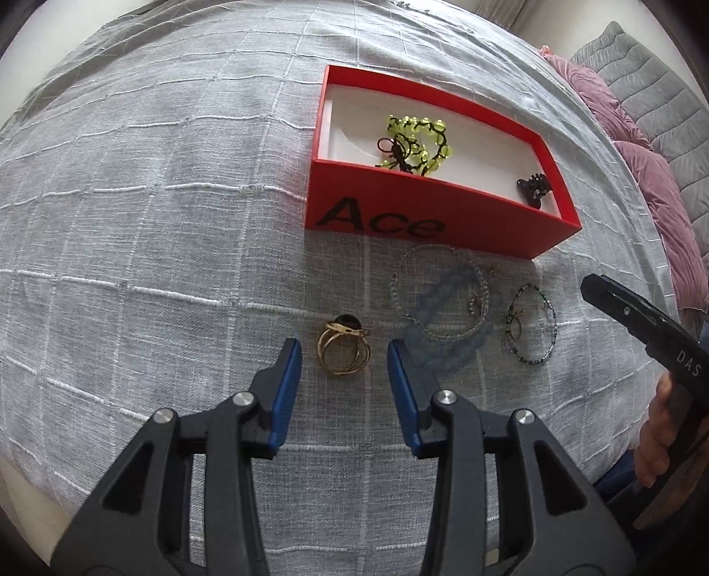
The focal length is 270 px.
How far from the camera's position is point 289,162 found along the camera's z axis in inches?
6.51

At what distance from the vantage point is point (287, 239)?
0.487ft

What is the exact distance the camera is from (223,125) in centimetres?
16.9

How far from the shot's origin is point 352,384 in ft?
0.430

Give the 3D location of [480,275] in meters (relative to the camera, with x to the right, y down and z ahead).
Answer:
(0.092, -0.002, 0.166)

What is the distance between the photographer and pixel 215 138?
0.163 meters

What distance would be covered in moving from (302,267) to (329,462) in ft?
0.342

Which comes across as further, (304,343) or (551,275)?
(551,275)

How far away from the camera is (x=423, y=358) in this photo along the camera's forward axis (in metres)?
0.142

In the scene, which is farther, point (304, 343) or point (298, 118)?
point (298, 118)

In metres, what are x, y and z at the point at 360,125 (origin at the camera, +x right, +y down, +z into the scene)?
(0.010, -0.087, 0.138)

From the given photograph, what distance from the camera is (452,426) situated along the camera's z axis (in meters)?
0.062

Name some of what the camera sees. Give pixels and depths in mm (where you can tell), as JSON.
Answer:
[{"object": "gold ring", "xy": [344, 350]}, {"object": "yellow-green bead bracelet", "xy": [417, 142]}, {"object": "pale blue bead bracelet", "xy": [448, 328]}, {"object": "red box", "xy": [399, 217], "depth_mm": 140}]

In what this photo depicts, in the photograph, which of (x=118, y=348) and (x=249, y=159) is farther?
(x=249, y=159)

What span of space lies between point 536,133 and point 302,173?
0.191 m

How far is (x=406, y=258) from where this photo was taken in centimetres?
16.0

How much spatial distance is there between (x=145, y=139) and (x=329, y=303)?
0.641ft

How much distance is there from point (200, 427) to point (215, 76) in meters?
0.285
